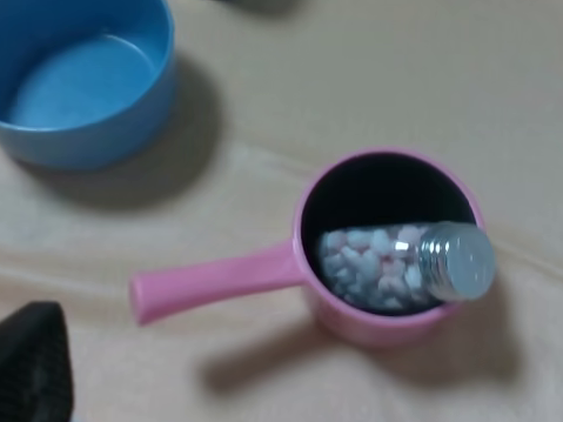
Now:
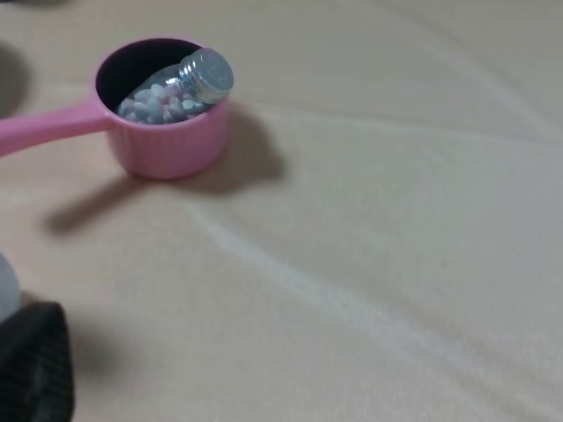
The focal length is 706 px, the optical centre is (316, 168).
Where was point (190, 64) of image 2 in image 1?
[441, 243]
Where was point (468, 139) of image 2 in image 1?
out of view
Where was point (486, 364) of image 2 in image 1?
out of view
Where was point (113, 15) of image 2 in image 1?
[341, 47]
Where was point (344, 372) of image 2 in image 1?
out of view
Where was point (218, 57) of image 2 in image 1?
[480, 236]
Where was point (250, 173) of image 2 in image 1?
[475, 361]
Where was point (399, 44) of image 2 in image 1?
out of view
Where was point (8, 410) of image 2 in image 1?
on the gripper
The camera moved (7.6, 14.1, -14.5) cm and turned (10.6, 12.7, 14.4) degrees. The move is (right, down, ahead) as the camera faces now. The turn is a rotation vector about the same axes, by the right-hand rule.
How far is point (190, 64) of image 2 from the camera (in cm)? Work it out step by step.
In image 1: (441, 243)
Lens distortion: small
With the camera's turn undone = (441, 243) rotated by (-10.6, -12.7, -14.4) degrees = (318, 361)
Parallax in y = 361 - 64 = 297 px
Pixels from centre = 361 - 168 = 193 px
Depth = (focal length * move down - pixels from centre * move ahead) / parallax = (706 * 14.1 - 193 * (-14.5)) / 297 = (9954.6 - (-2798.5)) / 297 = 12753.1 / 297 = 42.9 cm
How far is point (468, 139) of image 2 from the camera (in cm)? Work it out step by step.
In image 1: out of view, so can't triangulate
Estimated depth ≈ 52.2 cm
